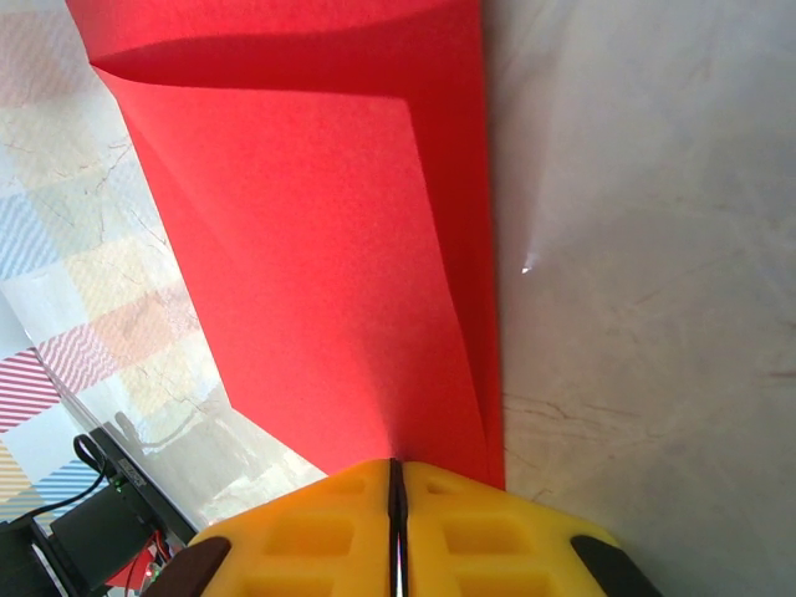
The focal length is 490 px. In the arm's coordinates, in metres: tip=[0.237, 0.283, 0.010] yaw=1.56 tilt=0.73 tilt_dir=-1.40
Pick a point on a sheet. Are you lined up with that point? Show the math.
Sheet: at (325, 275)
Where the gripper would land if lowered vertically: (407, 477)
Gap right in the picture ≈ -0.014 m
Gap up in the picture ≈ 0.041 m
Picture right, in the arm's axes = (cos(yaw), sin(yaw)) = (cos(1.56), sin(1.56)) = (0.011, 1.000)
Picture up, in the arm's axes = (-sin(yaw), cos(yaw)) = (-1.000, 0.011)
Move = gap right × picture right + gap up × picture up = -0.014 × (0.011, 1.000) + 0.041 × (-1.000, 0.011) = (-0.041, -0.014) m
Target = tip + move = (0.237, 0.283) + (-0.041, -0.014) = (0.196, 0.269) m
Distance to move = √((-0.041)² + (-0.014)²) = 0.043 m
Lined up (within 0.02 m)? 0.043 ≥ 0.02, so no
